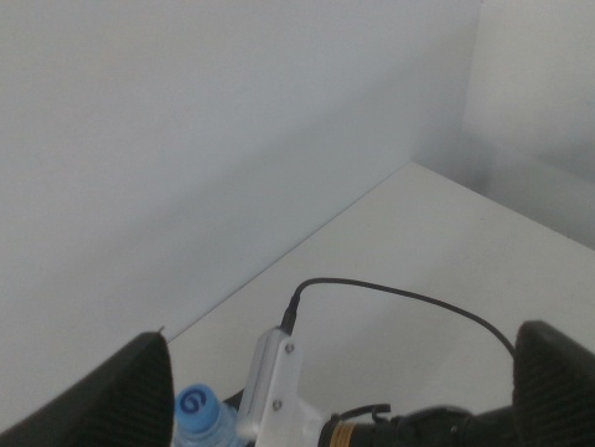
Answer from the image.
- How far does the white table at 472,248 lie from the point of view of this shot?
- 74 cm
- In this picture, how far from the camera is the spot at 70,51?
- 44 cm
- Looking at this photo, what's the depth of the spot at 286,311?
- 68 cm
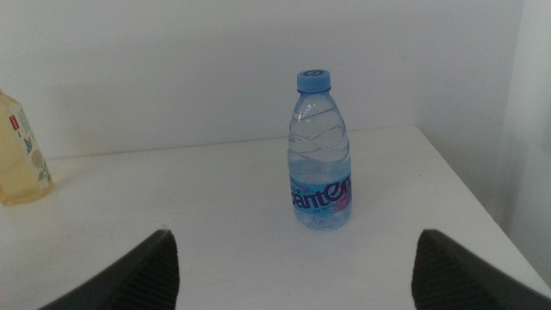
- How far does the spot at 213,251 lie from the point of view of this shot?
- 40 cm
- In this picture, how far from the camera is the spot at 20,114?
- 51 cm
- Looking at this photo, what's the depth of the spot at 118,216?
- 48 cm
